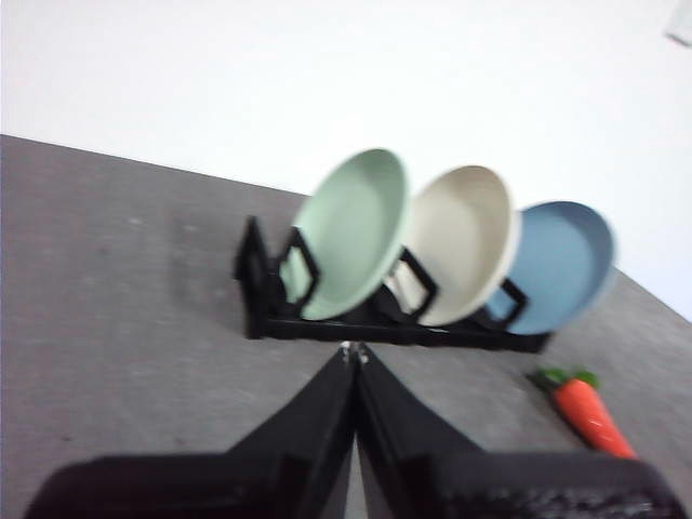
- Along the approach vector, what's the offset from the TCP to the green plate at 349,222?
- 43.0 cm.
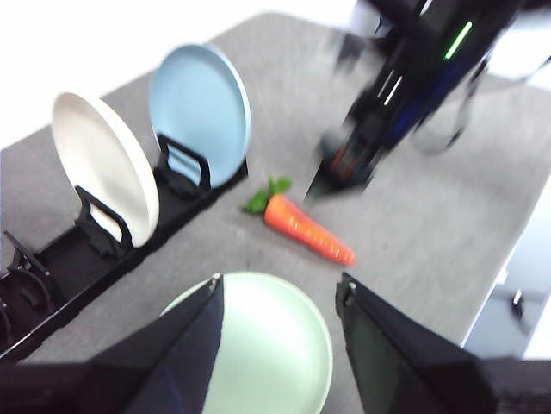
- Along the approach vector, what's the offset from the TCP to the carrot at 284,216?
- 37.8 cm.
